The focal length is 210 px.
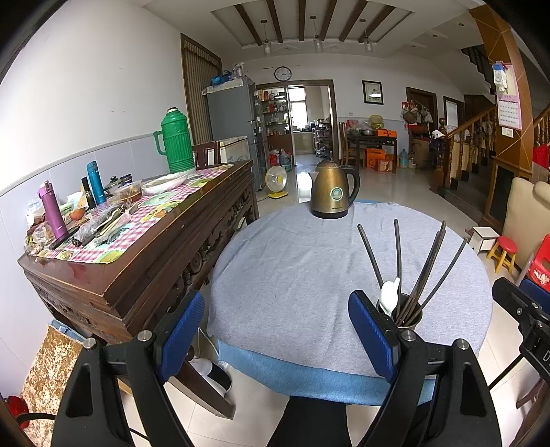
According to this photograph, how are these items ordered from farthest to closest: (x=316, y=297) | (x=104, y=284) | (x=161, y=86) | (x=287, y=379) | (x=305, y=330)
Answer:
(x=161, y=86)
(x=316, y=297)
(x=305, y=330)
(x=287, y=379)
(x=104, y=284)

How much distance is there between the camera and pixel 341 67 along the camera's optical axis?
3621 mm

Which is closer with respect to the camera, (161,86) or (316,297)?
(316,297)

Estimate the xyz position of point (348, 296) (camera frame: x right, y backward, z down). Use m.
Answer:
(0.174, -0.458, 0.141)

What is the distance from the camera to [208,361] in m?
0.691

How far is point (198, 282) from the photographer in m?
0.545

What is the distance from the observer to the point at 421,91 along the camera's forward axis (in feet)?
10.740

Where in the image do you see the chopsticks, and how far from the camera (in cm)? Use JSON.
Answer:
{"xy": [426, 271], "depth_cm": 27.3}

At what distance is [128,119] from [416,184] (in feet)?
14.077

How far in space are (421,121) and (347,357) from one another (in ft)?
18.400

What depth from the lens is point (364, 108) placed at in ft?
13.187

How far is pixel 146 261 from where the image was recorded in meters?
0.333

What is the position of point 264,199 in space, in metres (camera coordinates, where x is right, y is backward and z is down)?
(-0.132, -2.991, -0.520)

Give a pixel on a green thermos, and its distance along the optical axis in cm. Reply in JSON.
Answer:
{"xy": [176, 141], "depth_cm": 80.7}

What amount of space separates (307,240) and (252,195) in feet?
1.821

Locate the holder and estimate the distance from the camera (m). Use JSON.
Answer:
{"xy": [407, 314], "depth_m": 0.280}

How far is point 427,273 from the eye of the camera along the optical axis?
10.71 inches

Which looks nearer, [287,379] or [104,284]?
[104,284]

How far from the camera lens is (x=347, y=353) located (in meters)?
0.325

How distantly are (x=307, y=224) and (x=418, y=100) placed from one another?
541.5cm

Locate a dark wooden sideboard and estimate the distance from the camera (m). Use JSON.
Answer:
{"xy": [144, 247], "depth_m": 0.332}
